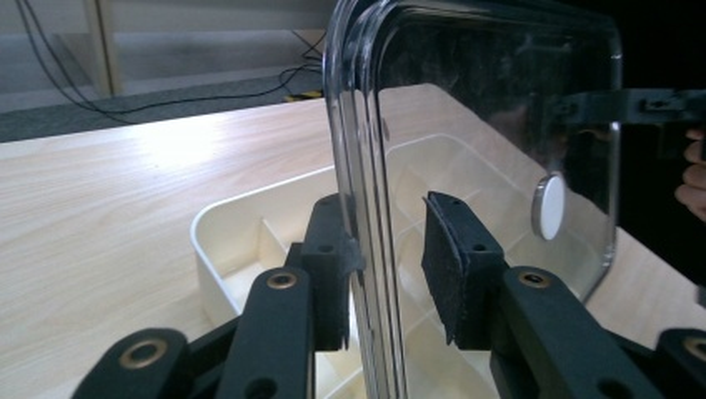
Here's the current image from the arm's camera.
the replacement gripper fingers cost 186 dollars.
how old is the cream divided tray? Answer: i can't tell its age from a photo.
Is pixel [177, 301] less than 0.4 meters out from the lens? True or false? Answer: true
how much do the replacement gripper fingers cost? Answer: 186 dollars
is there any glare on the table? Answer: yes, there's a bright patch of reflected light on the tabletop at the left.
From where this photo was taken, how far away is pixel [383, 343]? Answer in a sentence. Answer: Its depth is about 0.09 meters.
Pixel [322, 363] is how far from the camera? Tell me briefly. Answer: About 0.25 meters from the camera.
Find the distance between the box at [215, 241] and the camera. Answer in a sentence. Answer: That's 0.25 meters.
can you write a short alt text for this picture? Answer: black gripper jaws around a clear plastic piece above a cream divided tray on a light wood table.
